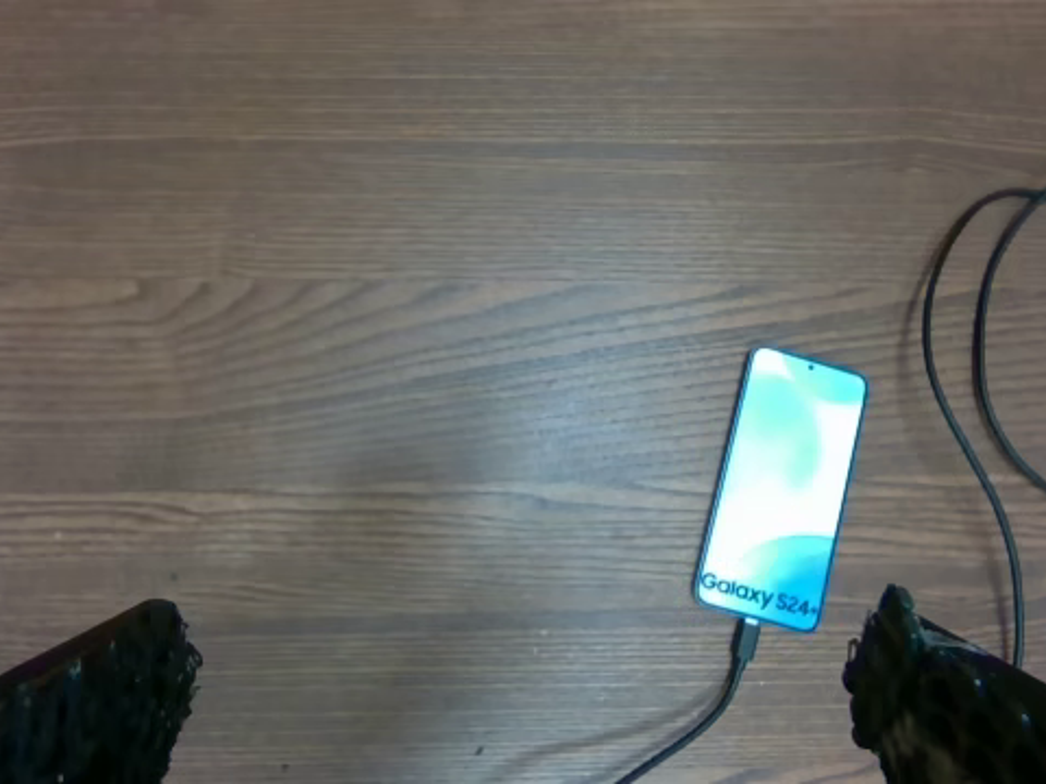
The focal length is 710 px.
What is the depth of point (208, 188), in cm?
42.2
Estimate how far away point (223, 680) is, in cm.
38.3
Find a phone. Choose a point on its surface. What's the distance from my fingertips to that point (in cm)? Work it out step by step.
Where the fingertips would meet: pixel (528, 643), depth ≈ 9.5 cm
Phone: pixel (792, 438), depth ≈ 42.2 cm
Ahead = object depth − fingertip depth = 42.2 − 9.5 = 32.7 cm
Right of the fingertips ≈ 15.4 cm
Down from the fingertips ≈ -0.6 cm
Straight-line distance = √(ahead² + right² + down²) = √(32.7² + 15.4² + (-0.6)²) = 36.1 cm
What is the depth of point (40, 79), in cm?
42.4
